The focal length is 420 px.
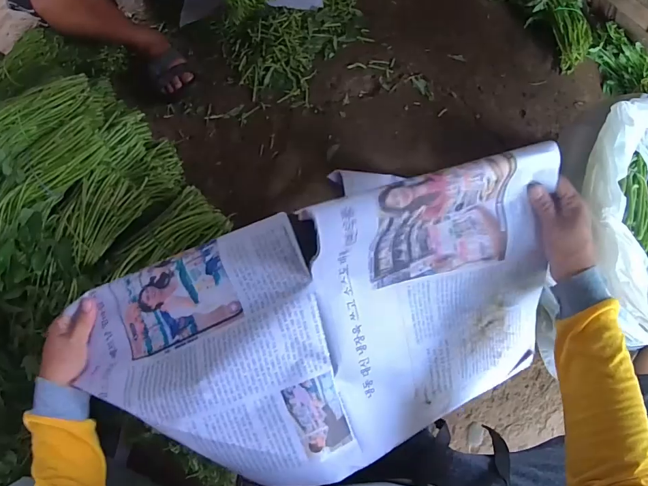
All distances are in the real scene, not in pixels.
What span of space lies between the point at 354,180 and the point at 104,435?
0.729m

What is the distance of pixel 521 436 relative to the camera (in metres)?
0.720

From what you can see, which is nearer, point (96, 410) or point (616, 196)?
point (616, 196)

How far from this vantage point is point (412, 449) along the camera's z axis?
0.411m

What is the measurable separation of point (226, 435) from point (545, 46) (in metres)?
1.153

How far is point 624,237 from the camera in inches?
16.04

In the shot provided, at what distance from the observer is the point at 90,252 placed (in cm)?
65.0

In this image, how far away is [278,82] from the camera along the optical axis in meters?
0.930

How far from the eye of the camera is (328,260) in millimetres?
373

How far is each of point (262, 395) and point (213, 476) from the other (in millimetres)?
426

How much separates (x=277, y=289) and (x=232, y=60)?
78.7cm

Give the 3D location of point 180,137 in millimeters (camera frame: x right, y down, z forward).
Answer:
(-325, -240, 895)

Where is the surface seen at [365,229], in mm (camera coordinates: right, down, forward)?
(35, -11, 344)

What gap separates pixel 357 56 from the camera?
0.942 m

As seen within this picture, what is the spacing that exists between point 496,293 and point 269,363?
264 mm

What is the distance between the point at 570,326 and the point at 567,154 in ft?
1.207

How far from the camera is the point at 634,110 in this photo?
49.2 cm

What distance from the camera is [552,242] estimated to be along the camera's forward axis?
1.263ft

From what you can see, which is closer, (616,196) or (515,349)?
(616,196)

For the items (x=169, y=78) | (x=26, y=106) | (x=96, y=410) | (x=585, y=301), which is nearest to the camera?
(x=585, y=301)

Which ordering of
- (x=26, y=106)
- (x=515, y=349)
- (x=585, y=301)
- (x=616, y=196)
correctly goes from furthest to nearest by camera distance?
(x=26, y=106) > (x=515, y=349) > (x=616, y=196) > (x=585, y=301)

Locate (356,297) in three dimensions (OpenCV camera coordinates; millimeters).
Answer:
(31, 51, 396)
